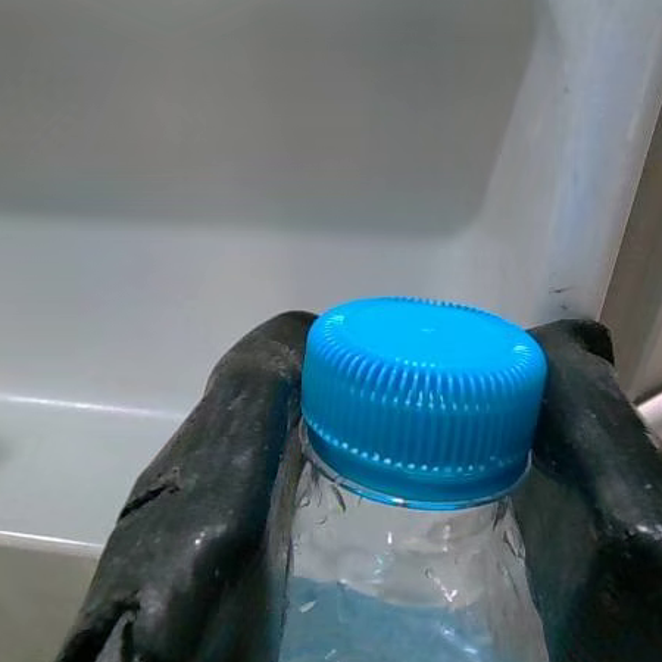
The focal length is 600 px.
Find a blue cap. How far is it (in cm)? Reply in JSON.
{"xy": [421, 389], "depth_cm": 6.5}
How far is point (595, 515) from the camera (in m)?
0.061
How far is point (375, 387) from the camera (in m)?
0.065
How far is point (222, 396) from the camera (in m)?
0.070
